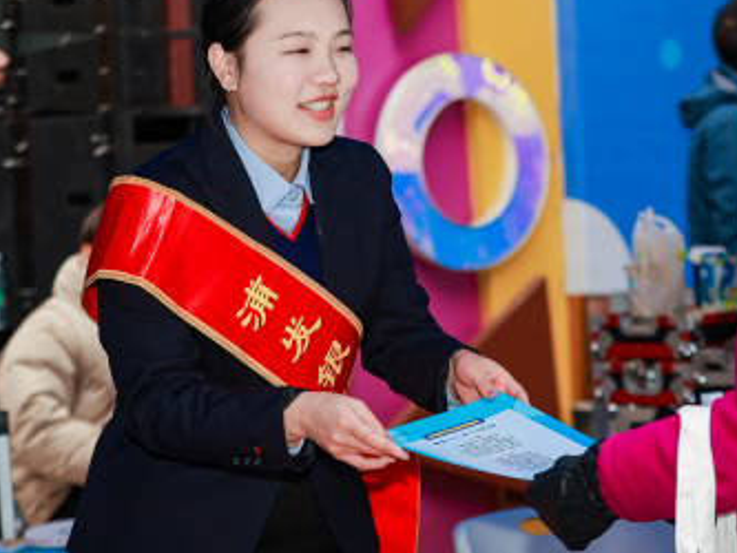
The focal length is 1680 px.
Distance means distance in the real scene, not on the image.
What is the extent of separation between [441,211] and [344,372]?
3974 mm

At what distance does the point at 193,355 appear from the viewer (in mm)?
2364

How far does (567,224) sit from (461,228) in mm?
530

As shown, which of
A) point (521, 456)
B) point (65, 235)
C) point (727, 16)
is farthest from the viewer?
point (65, 235)

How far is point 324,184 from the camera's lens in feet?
8.29

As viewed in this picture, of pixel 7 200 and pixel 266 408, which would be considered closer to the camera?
pixel 266 408

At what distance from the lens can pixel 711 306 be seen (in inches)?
215

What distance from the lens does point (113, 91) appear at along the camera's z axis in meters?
6.07

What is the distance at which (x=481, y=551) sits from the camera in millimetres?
3239

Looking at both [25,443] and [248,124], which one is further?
[25,443]

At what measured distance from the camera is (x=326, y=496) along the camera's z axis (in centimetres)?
244

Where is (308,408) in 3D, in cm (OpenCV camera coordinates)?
(-8, 17, 216)

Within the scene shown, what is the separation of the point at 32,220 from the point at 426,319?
3.80 m

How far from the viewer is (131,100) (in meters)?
6.08

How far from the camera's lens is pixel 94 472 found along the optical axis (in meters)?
2.43

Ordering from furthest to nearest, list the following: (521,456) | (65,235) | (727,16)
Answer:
(65,235) > (727,16) > (521,456)

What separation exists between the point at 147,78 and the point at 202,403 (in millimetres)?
3999

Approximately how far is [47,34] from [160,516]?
15.0ft

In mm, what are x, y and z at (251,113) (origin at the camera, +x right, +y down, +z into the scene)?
(-169, -235, 2429)

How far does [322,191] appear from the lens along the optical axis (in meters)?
2.52

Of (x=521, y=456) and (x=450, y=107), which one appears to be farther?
(x=450, y=107)

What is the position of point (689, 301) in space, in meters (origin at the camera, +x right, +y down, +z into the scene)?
(1.12, 0.09, 5.85)

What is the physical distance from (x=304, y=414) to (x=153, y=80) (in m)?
4.08
